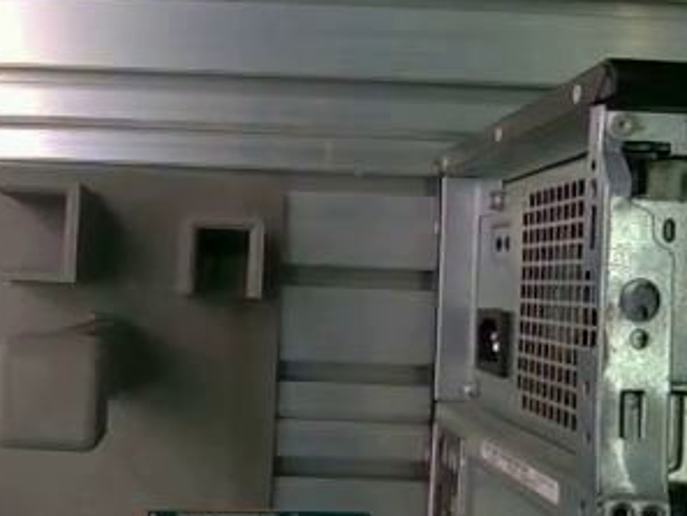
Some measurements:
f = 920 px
### depth from camera for the grey fixture block at pixel (x=19, y=371)
[cm] Format: JSON
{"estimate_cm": 23.0}

### I need to know if the point at (x=17, y=376) is closer than 11 cm to the camera. Format: JSON
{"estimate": false}

### What distance is there between the grey fixture block at pixel (x=19, y=371) and the point at (x=130, y=295)? [cm] Format: JSON
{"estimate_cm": 14.3}

### Can you tell me which is farther away, the point at (x=315, y=480) or the point at (x=1, y=385)? Format: JSON
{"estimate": "point at (x=315, y=480)"}

### Along the camera's viewing axis, how much farther is the point at (x=417, y=334) than the point at (x=623, y=220)? [cm] Format: JSON
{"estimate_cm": 16.8}

### How far is the point at (x=1, y=385) to the point at (x=623, y=220)? [cm] Format: JSON
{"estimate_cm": 15.9}

### Compute the depth of the point at (x=130, y=295) in camera coordinates. [cm] Format: JSON
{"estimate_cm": 37.1}

